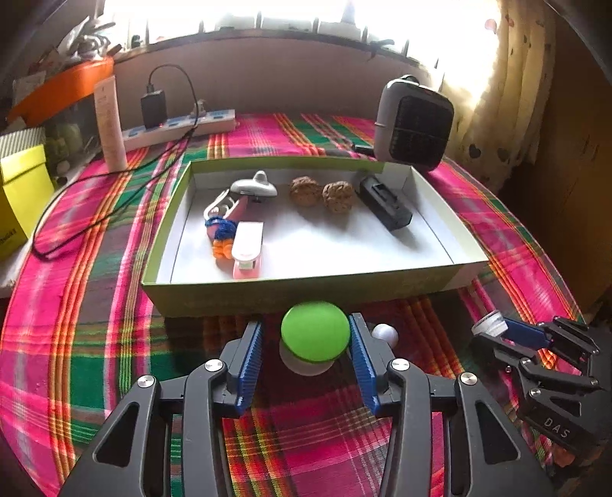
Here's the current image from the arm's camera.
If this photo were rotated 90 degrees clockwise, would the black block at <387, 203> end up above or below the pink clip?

below

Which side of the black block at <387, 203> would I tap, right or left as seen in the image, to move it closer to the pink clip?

right

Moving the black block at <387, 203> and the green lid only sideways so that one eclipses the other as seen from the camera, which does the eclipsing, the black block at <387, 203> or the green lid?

the green lid

